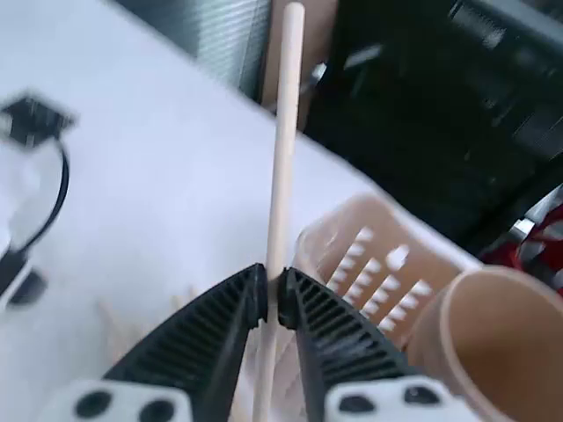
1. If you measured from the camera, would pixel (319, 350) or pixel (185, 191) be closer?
Pixel (319, 350)
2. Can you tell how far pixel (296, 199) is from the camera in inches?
16.2 inches
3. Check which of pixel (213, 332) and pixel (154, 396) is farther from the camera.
Pixel (213, 332)
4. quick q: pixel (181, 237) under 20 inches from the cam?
Yes
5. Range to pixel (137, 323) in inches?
12.0 inches
